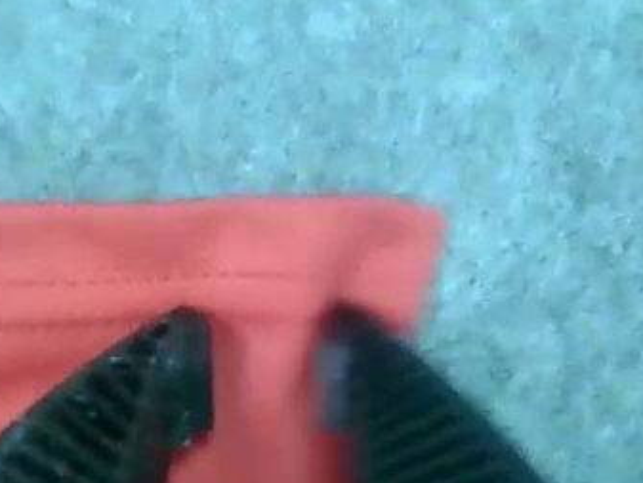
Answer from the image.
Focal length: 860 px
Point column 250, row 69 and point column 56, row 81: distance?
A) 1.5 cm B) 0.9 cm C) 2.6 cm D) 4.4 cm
C
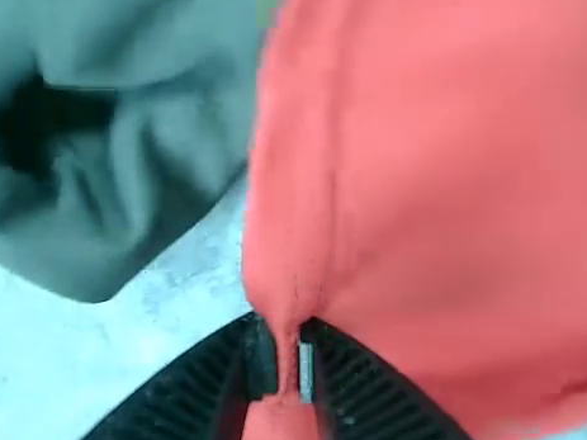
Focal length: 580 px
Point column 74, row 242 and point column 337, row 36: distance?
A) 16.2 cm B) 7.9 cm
B
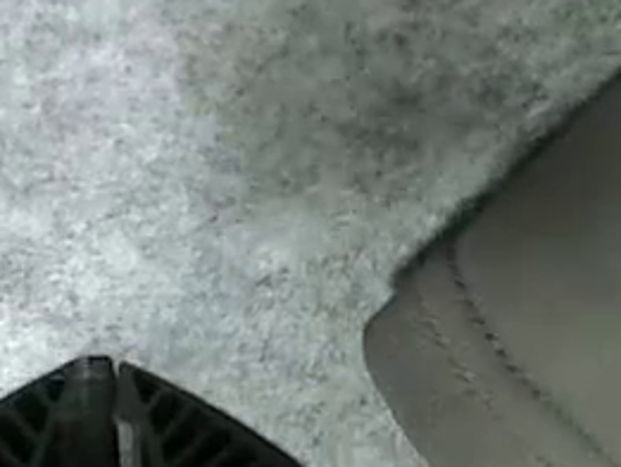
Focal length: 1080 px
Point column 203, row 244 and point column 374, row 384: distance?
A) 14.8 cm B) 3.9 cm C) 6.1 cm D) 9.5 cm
B
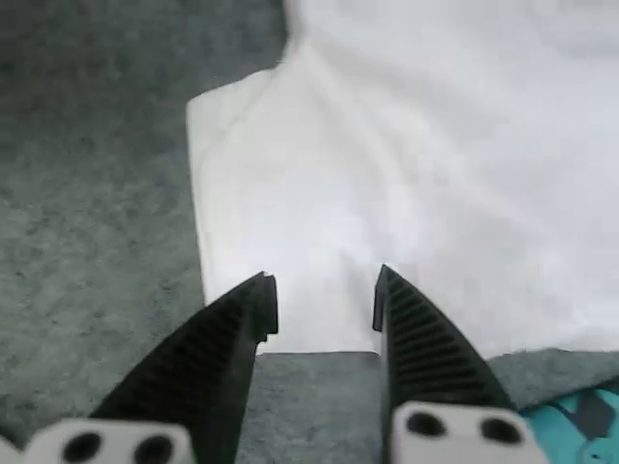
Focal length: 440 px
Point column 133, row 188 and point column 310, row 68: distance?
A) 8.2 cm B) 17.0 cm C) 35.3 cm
A
